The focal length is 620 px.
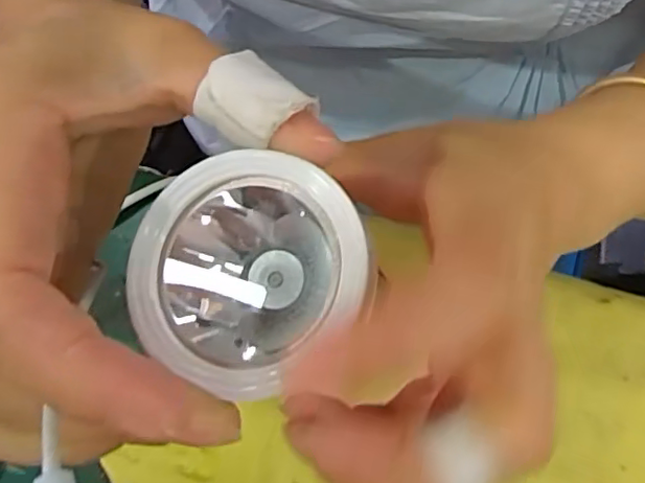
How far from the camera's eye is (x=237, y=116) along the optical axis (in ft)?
0.447

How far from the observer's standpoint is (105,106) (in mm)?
142

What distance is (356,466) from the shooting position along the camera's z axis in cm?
12.7

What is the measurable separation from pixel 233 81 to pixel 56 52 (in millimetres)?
42

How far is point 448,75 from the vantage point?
0.359 metres

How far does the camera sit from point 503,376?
0.124 metres

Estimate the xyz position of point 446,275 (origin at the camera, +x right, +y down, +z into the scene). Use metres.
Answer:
(0.024, 0.006, 0.116)

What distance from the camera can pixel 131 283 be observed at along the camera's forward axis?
0.457 feet

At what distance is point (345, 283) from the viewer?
13.2 cm

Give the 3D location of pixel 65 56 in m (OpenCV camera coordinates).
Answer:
(-0.060, -0.044, 0.143)

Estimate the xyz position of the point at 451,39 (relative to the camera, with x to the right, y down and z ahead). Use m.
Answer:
(0.071, -0.111, 0.321)

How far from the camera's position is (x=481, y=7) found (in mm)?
236

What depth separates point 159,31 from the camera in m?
0.150
